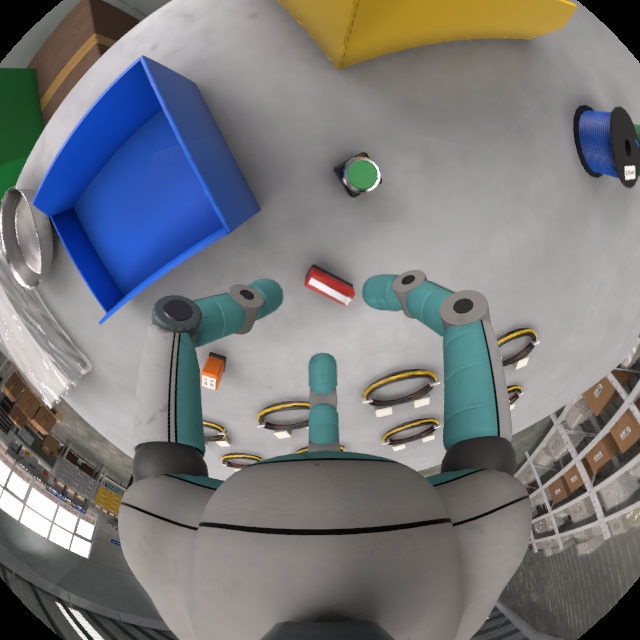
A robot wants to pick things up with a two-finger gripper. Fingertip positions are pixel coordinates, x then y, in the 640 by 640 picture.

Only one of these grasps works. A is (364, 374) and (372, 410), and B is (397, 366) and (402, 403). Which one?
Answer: B

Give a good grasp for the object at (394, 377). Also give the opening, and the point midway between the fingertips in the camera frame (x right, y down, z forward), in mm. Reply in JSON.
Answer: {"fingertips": [[401, 367], [412, 405]], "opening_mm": 89, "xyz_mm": [119, 92, 313]}

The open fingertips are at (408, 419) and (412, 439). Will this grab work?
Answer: Yes

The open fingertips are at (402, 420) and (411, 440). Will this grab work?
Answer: Yes

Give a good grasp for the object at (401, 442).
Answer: [[390, 448], [404, 433]]

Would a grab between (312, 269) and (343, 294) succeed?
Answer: No

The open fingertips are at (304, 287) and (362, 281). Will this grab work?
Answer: No

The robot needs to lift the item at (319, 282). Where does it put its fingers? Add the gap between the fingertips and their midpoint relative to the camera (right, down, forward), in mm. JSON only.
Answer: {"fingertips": [[319, 298], [340, 265]], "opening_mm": 38, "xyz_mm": [9, -34, 224]}

